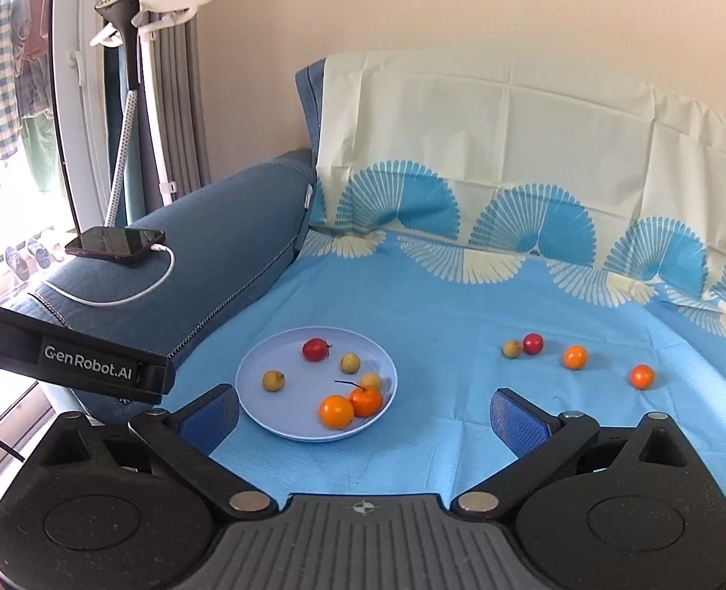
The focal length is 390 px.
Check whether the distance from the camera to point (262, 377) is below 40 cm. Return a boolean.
False
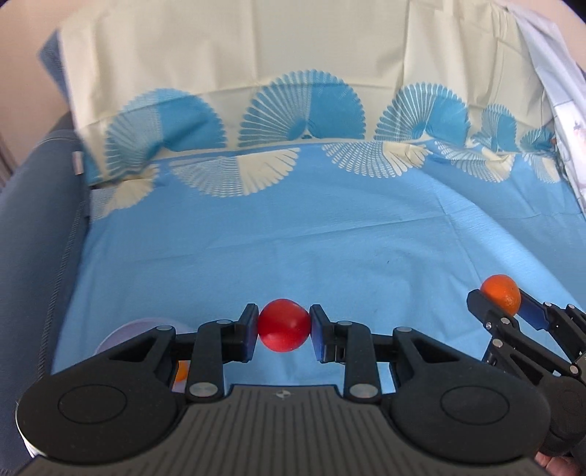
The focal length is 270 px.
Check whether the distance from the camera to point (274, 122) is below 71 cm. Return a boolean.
True
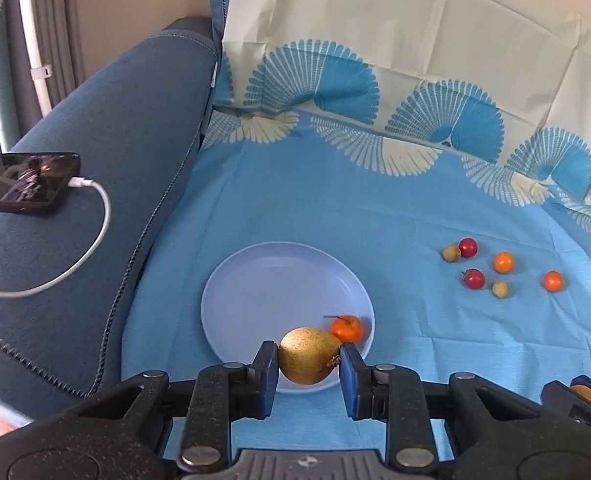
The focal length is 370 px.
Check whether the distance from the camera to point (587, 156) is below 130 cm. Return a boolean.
True
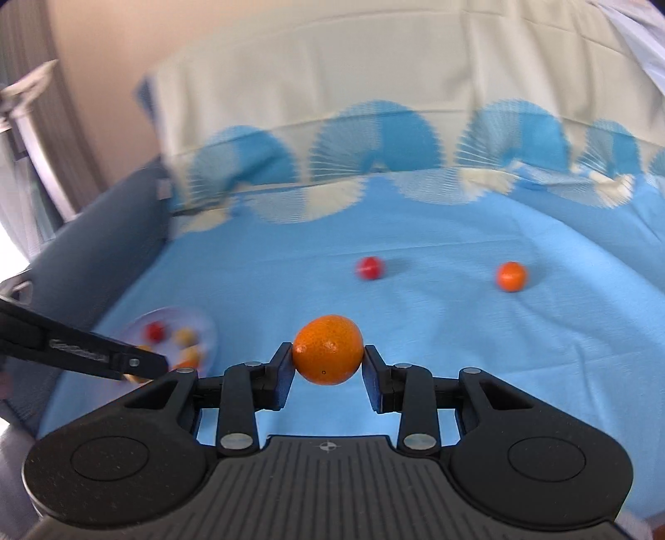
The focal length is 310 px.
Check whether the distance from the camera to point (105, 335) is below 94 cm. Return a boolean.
True
